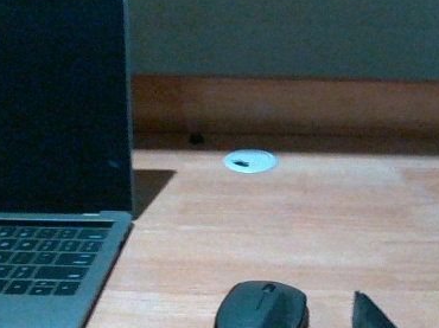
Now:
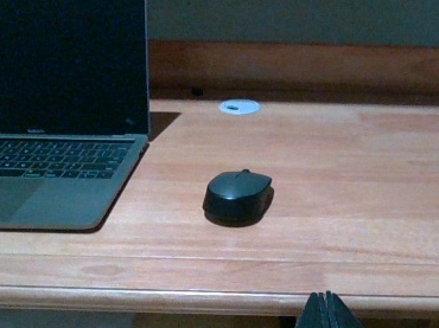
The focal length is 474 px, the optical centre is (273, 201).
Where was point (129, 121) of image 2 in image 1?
[107, 191]
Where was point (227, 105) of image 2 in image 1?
[234, 160]
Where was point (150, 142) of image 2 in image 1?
[134, 222]
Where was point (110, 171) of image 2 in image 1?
[76, 280]
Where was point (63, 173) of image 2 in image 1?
[7, 285]
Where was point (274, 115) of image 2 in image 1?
[294, 174]
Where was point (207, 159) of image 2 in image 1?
[210, 251]
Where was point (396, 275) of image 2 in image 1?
out of view
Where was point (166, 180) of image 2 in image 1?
[155, 292]
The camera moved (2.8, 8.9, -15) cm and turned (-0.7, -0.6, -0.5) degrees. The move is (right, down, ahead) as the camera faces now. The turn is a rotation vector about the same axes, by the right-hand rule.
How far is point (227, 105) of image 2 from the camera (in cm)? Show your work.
In image 1: (234, 160)
Lens distortion: small
Corrected for the turn = (234, 160) rotated by (0.7, 0.6, 0.5) degrees = (239, 154)
Shift in y = 154 - 105 = 49 px
Pixels from centre = 154 - 201 = -47 px
Depth = (focal length * move down - pixels from centre * move ahead) / shift = (474 * 8.9 - (-47) * (-15)) / 49 = (4218.6 - 705) / 49 = 3513.6 / 49 = 71.7 cm
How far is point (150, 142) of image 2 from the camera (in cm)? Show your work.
In image 1: (134, 222)
Lens distortion: small
Corrected for the turn = (134, 222) rotated by (0.7, 0.6, 0.5) degrees = (139, 215)
Shift in y = 215 - 142 = 73 px
Pixels from centre = 215 - 201 = 14 px
Depth = (focal length * move down - pixels from centre * move ahead) / shift = (474 * 8.9 - 14 * (-15)) / 73 = (4218.6 - (-210)) / 73 = 4428.6 / 73 = 60.7 cm
